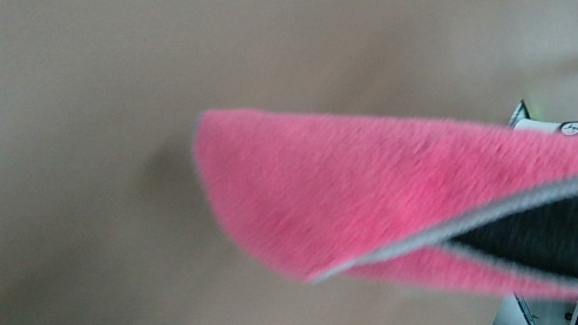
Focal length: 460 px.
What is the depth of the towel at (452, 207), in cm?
24.8
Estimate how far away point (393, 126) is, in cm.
25.3
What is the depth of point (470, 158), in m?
0.229
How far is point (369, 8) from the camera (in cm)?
61.3
